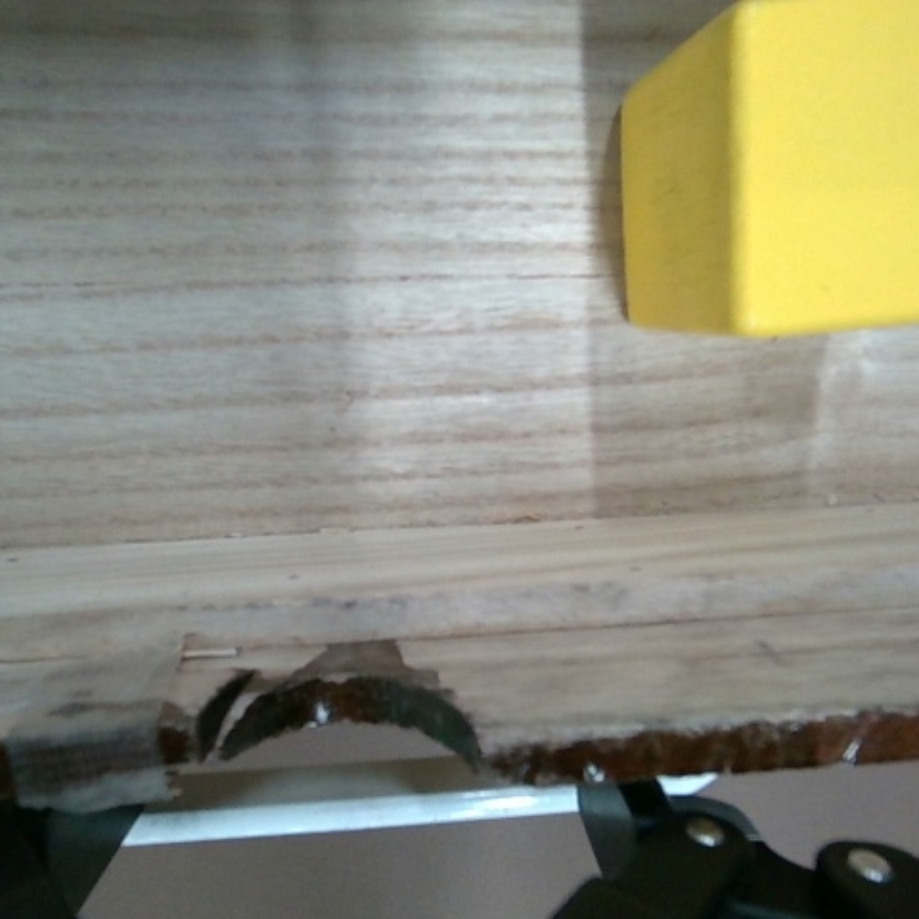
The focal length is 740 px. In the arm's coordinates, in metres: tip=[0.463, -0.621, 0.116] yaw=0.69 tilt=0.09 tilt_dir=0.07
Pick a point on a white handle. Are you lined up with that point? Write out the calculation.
White handle: at (360, 806)
Going straight down, the gripper lands at: (359, 748)
Error right in the picture: about 0.000 m
Error up in the picture: about -0.009 m
Picture right, in the arm's axes = (cos(yaw), sin(yaw)) = (cos(0.69), sin(0.69)) = (0.771, 0.637)
Picture up, in the arm's axes = (-sin(yaw), cos(yaw)) = (-0.637, 0.771)
Move = error right * picture right + error up * picture up = 0.000 * (0.771, 0.637) + (-0.009) * (-0.637, 0.771) = (0.006, -0.007) m
Target = tip + move = (0.463, -0.621) + (0.006, -0.007) = (0.469, -0.628) m
Length of the move = sqrt(0.006^2 + (-0.007)^2) = 0.009 m
Lined up (within 0.02 m)? 0.009 < 0.02, so yes
